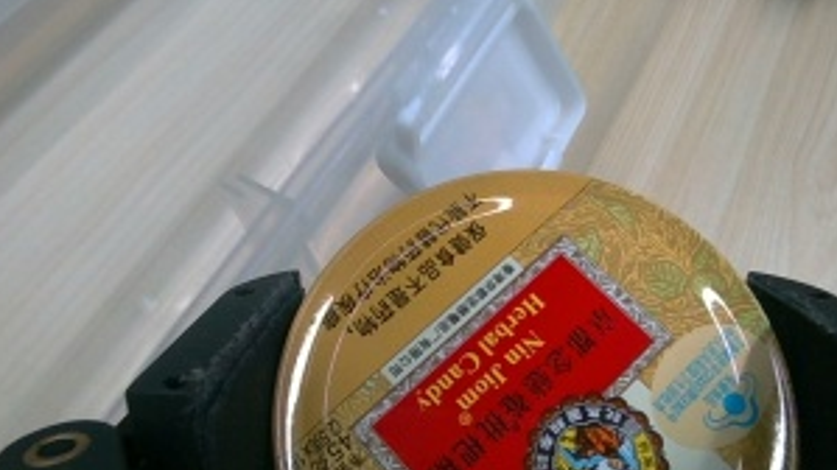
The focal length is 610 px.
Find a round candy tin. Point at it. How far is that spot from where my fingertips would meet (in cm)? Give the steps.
Where the fingertips would meet: pixel (519, 312), depth: about 11.4 cm
Round candy tin: pixel (536, 409), depth: about 7.6 cm
Forward = object depth - fingertip depth = 7.6 - 11.4 = -3.8 cm
Right of the fingertips: about -0.1 cm
Down from the fingertips: about 1.0 cm
Straight-line distance = sqrt(forward^2 + right^2 + down^2) = sqrt((-3.8)^2 + (-0.1)^2 + 1.0^2) = 3.9 cm
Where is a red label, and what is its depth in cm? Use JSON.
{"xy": [561, 339], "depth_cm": 7.9}
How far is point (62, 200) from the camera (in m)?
0.23
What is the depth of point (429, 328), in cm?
7.9
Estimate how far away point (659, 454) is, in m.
0.07
